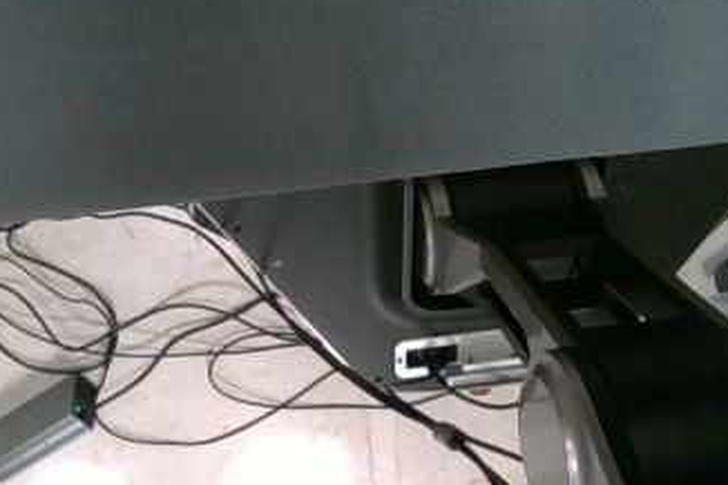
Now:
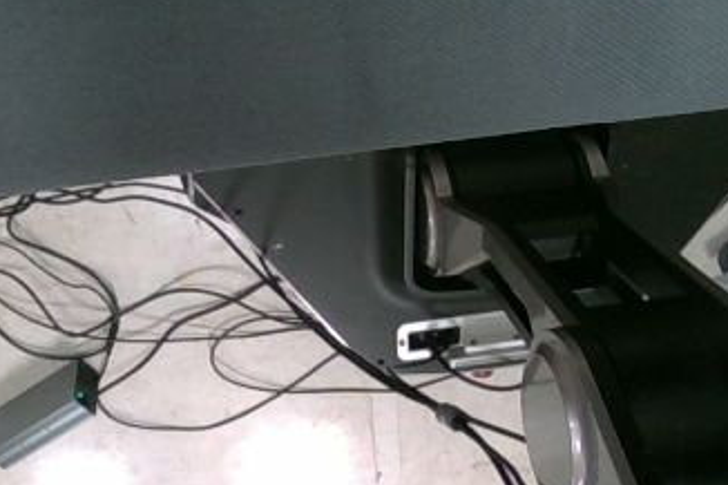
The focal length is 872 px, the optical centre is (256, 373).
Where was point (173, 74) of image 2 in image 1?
[177, 107]
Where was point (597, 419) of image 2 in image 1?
[593, 439]
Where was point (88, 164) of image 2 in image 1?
[93, 194]
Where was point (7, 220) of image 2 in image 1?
[7, 234]
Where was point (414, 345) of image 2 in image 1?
[411, 363]
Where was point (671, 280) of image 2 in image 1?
[667, 301]
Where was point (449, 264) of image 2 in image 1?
[448, 283]
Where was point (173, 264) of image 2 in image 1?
[171, 280]
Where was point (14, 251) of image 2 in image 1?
[14, 265]
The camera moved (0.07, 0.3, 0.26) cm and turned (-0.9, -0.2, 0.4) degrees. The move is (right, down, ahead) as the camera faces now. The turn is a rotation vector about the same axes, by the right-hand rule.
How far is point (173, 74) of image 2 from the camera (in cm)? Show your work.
Same point in image 1: (177, 107)
Lens distortion: small
Corrected for the turn = (177, 107) rotated by (0.9, 0.2, -0.4) degrees = (178, 93)
Disparity in y = 93 − 74 = 19 px
Pixels from centre = 93 − 373 = -280 px
Depth = (focal length × move down − pixels from centre × move ahead) ÷ disparity = (872 × 0.3 − (-280) × 0.26) ÷ 19 = (261.6 − (-72.8)) ÷ 19 = 334.4 ÷ 19 = 17.6 cm
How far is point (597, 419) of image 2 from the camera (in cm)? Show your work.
Same point in image 1: (593, 439)
Lens distortion: small
Corrected for the turn = (593, 439) rotated by (0.9, 0.2, -0.4) degrees = (597, 423)
Disparity in y = 423 − 419 = 4 px, too small to triangulate
Depth ≈ 46.0 cm
